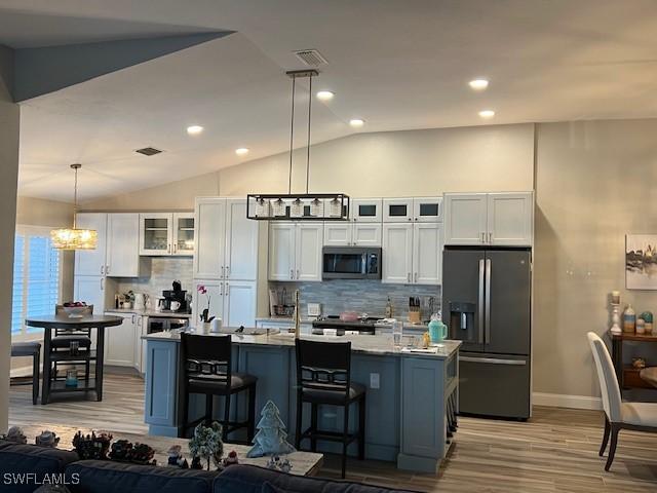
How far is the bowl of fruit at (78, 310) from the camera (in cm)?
688.3
